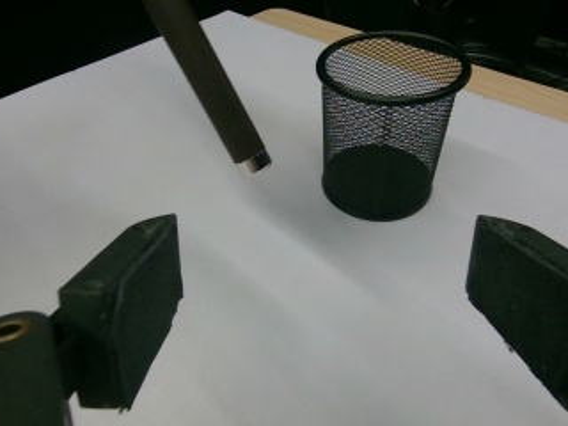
What distance separates pixel (352, 141) from pixel (203, 155)? Report lengths in centimeters.
15.6 cm
Estimate how far from the lens pixel (203, 155) is. Report lengths in centimeters.
34.2 cm
Who's farther from the camera here, pixel (11, 260) or pixel (141, 231)?
pixel (11, 260)
Given pixel (352, 141) and pixel (307, 402), return the one closer to the camera.
pixel (307, 402)
Find the depth of pixel (281, 162). Report lengths in centimeters.
32.6 cm
Quick one: depth of pixel (16, 242)? Report lengths in centimeters.
28.6 cm
